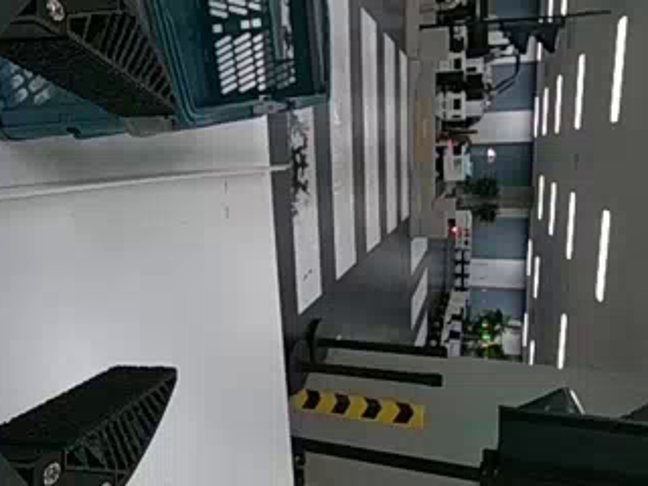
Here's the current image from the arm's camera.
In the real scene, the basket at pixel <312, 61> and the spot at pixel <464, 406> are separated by 253.9 centimeters, point to point.
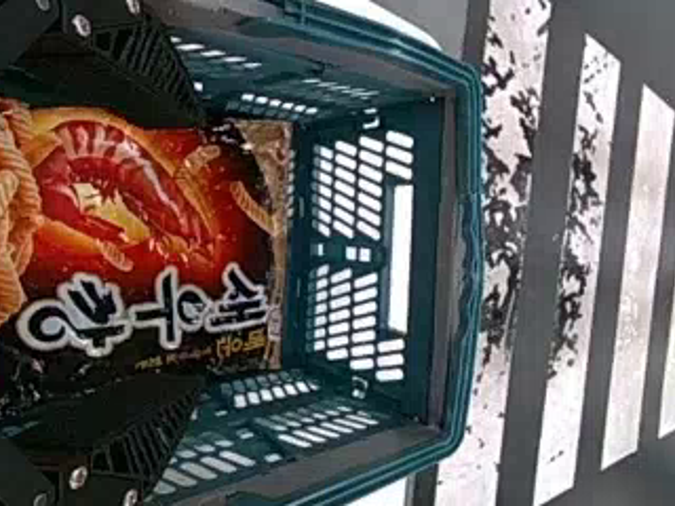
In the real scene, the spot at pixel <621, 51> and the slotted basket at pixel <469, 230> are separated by 270.4 centimeters, point to point.
